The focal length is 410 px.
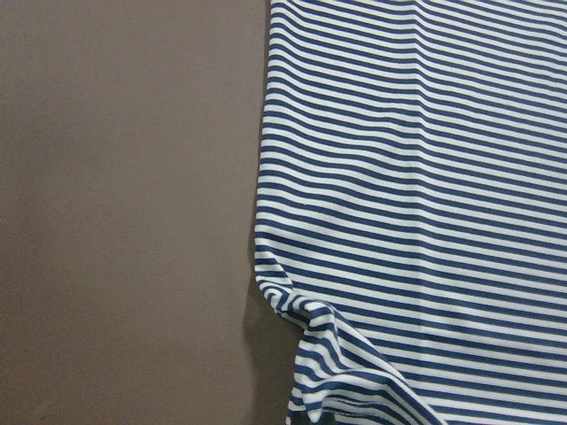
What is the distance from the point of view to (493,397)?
19.5cm

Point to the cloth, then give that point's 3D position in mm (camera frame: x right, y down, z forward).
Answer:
(416,177), at (70, -20, 216)

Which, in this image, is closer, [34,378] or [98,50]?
[34,378]

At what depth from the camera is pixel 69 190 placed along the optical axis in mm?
190

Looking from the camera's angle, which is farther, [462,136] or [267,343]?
[462,136]

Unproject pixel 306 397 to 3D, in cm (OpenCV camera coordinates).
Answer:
(0.9, 7.3, 16.3)

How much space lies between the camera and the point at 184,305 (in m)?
0.186

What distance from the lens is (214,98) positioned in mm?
210

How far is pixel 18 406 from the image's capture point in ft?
0.549

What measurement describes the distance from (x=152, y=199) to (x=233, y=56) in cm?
8.7

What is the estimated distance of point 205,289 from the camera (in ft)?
0.618

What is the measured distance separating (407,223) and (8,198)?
0.189 metres

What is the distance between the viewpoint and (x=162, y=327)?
0.182 metres

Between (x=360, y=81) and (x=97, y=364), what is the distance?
0.628 ft

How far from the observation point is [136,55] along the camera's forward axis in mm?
210

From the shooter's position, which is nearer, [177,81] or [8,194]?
[8,194]

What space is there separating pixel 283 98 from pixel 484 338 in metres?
0.157

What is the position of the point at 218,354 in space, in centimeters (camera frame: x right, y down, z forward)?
(-2.9, 6.2, 18.3)
